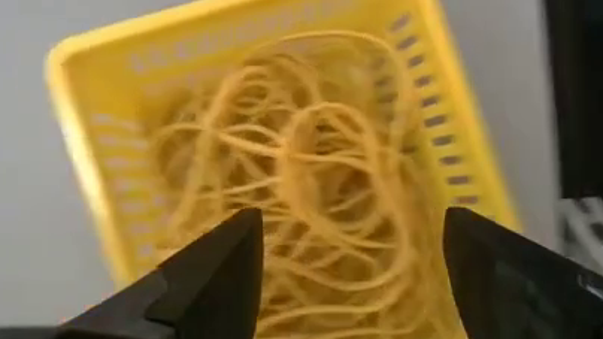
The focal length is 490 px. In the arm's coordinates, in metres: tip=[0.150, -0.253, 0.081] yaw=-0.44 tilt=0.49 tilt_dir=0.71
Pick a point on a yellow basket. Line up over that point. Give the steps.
Yellow basket: at (260, 39)
Spot straight below the gripper: (302, 220)
Error right in the picture ≈ -0.016 m
Error up in the picture ≈ 0.061 m
Picture right, in the arm's axes = (cos(yaw), sin(yaw)) = (cos(-0.44), sin(-0.44)) = (0.905, -0.426)
Picture up, in the arm's axes = (-sin(yaw), cos(yaw)) = (0.426, 0.905)
Move = error right × picture right + error up × picture up = -0.016 × (0.905, -0.426) + 0.061 × (0.426, 0.905) = (0.012, 0.062) m
Target = tip + move = (0.150, -0.253) + (0.012, 0.062) = (0.162, -0.191) m
Length of the move = √(0.012² + 0.062²) = 0.063 m
Lined up already (within 0.02 m)? 0.063 ≥ 0.02, so no
